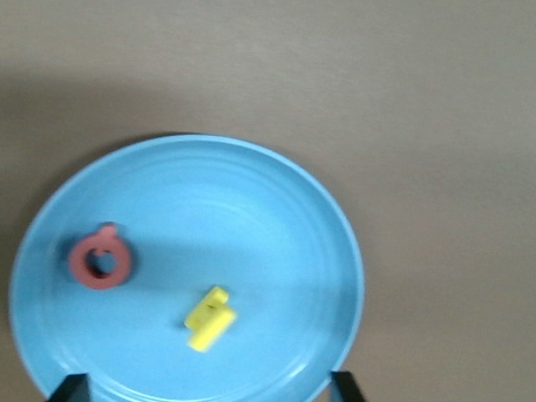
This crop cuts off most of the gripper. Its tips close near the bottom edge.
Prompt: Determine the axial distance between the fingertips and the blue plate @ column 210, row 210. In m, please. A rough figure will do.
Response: 0.10 m.

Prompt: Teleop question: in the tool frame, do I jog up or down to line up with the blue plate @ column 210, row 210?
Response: Up.

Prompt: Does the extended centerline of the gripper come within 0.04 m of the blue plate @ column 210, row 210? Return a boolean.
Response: false

